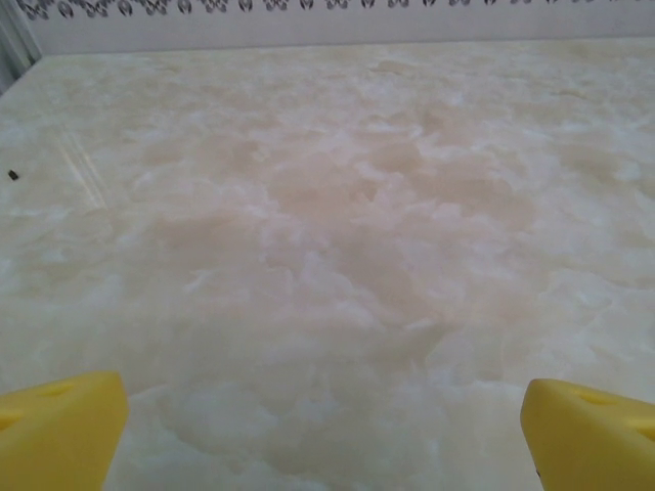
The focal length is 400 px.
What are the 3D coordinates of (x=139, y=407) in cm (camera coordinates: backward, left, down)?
(-17.7, 8.0, 7.0)

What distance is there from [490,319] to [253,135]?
217 millimetres

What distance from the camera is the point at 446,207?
253 millimetres

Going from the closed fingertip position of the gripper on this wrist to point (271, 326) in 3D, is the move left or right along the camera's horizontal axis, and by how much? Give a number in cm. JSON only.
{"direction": "left", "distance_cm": 2.5}

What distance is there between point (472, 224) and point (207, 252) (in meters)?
0.159

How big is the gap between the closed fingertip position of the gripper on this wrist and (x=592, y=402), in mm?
55

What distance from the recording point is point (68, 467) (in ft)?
0.246

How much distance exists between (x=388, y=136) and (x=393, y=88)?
0.075 metres

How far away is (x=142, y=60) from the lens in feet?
1.340

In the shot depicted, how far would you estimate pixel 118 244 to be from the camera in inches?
9.52

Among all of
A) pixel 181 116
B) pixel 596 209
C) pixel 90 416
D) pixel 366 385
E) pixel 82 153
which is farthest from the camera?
pixel 181 116

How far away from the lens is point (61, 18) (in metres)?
0.401

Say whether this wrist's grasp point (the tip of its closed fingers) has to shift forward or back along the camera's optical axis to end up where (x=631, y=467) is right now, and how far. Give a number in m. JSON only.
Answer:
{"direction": "back", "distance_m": 0.031}

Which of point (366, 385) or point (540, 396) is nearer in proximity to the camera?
point (540, 396)

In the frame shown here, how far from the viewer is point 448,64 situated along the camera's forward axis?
1.249 feet

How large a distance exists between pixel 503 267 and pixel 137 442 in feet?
0.649

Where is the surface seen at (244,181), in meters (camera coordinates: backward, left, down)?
(-0.276, 0.053, -0.046)

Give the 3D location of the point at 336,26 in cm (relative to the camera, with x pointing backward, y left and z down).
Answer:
(-40.4, -1.5, -22.5)

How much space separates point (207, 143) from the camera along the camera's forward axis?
0.308m

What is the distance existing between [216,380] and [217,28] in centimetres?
36.6

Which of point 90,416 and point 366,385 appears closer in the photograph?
point 90,416

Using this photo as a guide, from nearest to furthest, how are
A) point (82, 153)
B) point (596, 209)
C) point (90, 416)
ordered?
1. point (90, 416)
2. point (596, 209)
3. point (82, 153)

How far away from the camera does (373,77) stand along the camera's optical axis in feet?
1.209

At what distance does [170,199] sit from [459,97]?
9.80 inches

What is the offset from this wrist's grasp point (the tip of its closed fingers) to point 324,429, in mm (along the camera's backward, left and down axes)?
(-74, -1, 41)

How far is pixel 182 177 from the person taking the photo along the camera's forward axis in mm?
282

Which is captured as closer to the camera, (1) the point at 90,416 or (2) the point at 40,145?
(1) the point at 90,416
